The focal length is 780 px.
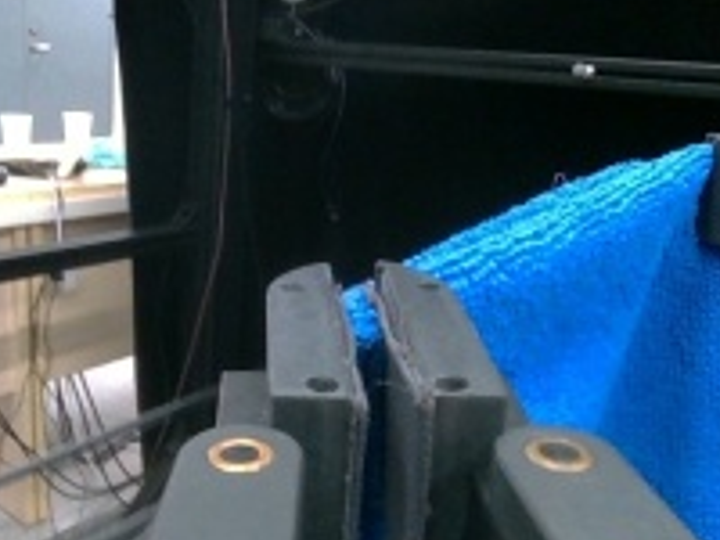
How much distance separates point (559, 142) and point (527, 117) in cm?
6.2

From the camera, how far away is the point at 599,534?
0.05 m

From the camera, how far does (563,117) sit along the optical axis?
115.8 centimetres

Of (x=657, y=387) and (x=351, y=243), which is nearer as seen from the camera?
(x=657, y=387)

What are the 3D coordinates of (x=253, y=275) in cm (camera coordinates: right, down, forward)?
(-20.6, 1.1, 148.7)

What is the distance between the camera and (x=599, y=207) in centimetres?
17.0

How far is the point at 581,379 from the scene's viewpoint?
17.3cm

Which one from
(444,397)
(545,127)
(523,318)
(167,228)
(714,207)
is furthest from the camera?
(167,228)

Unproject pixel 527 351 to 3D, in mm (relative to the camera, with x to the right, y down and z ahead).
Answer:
(31, 16, 154)

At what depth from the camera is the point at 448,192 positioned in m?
1.30

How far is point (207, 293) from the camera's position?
4.597ft

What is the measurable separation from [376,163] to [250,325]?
0.41 metres

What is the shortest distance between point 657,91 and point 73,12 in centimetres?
457.6

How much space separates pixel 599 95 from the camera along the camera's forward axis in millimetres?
1120

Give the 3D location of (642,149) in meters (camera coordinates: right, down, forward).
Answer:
(0.375, -0.161, 1.101)

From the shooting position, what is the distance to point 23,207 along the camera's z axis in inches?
56.24

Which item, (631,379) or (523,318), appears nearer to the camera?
(523,318)

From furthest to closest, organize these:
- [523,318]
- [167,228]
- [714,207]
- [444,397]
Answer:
1. [167,228]
2. [714,207]
3. [523,318]
4. [444,397]

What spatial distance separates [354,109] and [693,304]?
3.993 feet

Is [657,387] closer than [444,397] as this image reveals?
No

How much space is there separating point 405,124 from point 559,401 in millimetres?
1184

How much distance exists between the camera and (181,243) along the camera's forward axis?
134.8 centimetres

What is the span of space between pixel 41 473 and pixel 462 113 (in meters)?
1.13
